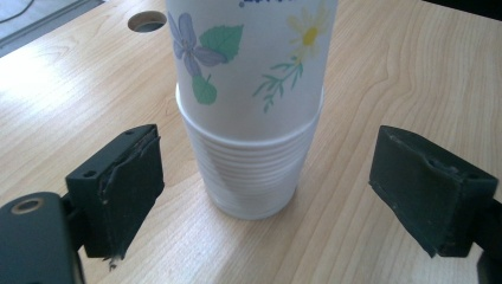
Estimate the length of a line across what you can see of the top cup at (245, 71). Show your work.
True span ≈ 5.4 cm
Endpoints: (178, 71), (323, 71)
Apparent span = 323 − 178 = 145 px
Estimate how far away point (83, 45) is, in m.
0.297
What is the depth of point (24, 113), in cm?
23.9
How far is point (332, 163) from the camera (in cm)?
21.3
